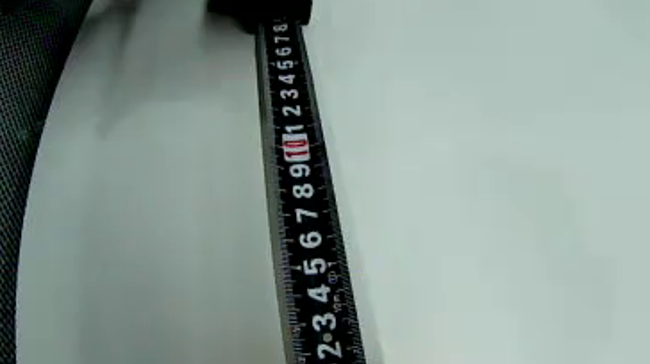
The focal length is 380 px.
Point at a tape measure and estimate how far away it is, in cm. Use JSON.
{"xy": [313, 281], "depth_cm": 12.1}
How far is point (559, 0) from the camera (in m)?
0.213
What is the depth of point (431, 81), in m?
0.179
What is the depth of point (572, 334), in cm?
12.9
